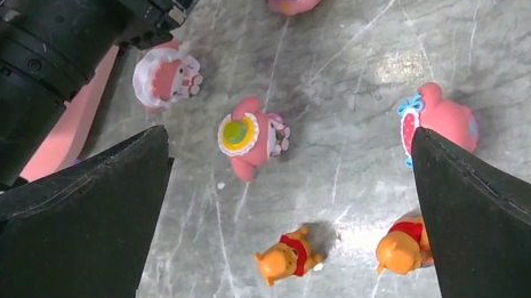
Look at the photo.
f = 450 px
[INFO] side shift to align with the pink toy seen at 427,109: Right: 7 cm.
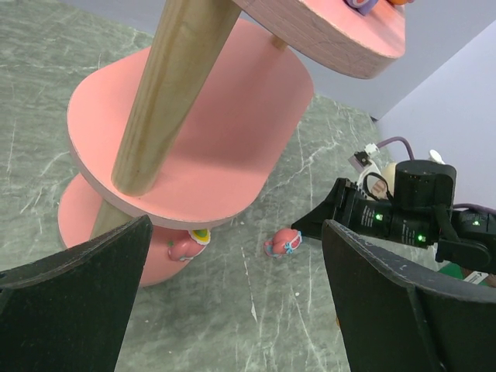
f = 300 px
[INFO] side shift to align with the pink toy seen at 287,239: Right: 6 cm.
